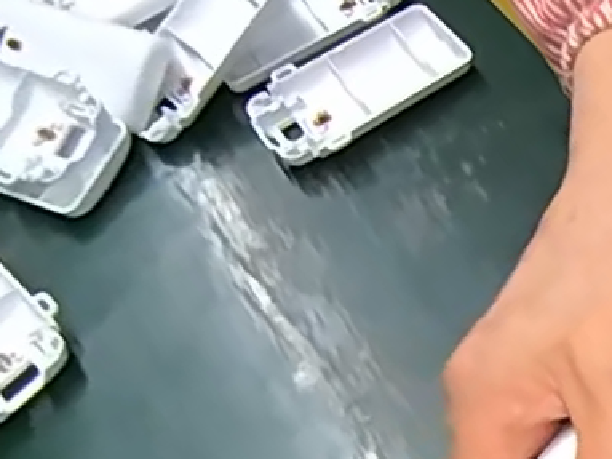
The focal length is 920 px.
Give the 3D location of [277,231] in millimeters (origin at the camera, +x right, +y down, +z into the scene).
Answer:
(-9, 0, 387)

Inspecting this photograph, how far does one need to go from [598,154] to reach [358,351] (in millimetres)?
139

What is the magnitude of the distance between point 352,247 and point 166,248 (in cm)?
7.6

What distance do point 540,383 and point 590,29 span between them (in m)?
0.113

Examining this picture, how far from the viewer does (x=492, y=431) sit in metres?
0.231

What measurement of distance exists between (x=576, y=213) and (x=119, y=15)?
28.6cm

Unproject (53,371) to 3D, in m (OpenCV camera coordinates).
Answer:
(-0.086, 0.049, 0.364)

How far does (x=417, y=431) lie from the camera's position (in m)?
0.324

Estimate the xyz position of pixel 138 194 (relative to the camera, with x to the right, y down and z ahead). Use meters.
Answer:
(-0.067, -0.016, 0.416)

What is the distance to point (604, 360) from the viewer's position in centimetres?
21.0

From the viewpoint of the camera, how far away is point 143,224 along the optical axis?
407mm

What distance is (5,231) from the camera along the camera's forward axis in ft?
1.385

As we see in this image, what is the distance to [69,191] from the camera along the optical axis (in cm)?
41.0

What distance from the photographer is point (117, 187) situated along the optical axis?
1.369 feet

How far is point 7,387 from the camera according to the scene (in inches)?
14.90

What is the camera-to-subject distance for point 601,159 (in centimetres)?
23.6

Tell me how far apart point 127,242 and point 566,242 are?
22.2 centimetres
